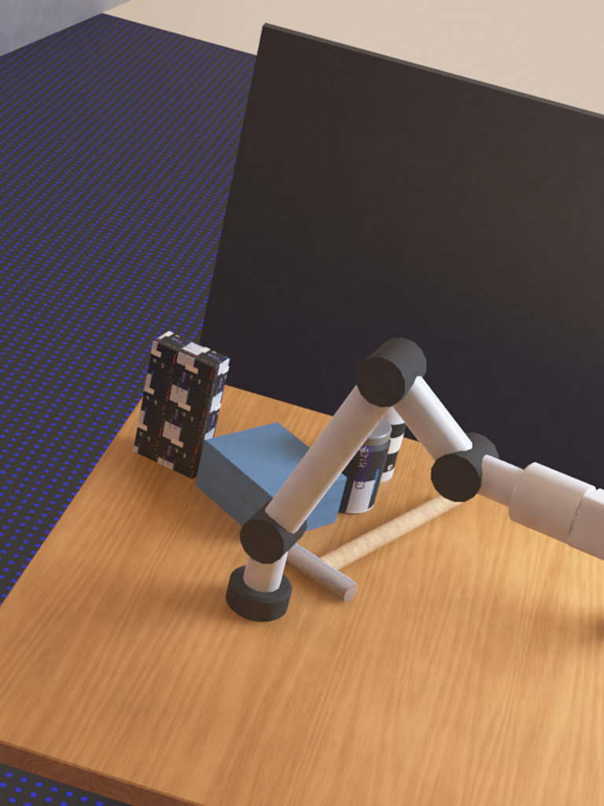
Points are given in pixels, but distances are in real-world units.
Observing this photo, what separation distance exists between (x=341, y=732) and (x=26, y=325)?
9.057 ft

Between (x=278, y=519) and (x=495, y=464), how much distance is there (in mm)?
266

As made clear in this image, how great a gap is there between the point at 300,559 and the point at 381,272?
0.720 metres

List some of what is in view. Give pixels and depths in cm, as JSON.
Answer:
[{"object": "hammer", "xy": [361, 548], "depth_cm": 217.5}]

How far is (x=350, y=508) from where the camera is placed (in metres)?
2.267

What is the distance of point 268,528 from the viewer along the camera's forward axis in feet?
6.475

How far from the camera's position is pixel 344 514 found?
2277 millimetres

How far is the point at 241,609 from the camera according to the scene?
2.027 meters

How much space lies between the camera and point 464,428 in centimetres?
280.4

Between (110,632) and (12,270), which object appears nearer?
(110,632)

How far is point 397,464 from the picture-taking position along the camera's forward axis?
7.929ft

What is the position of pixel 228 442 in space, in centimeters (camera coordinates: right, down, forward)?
(-9.6, 5.2, 223.3)

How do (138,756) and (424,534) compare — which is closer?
(138,756)

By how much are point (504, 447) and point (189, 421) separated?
2.425ft

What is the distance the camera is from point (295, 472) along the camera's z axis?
1951 mm

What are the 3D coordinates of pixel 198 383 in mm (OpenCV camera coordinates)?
(-133, -25, 2212)

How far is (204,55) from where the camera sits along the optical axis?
664.7cm

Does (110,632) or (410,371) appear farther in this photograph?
(110,632)
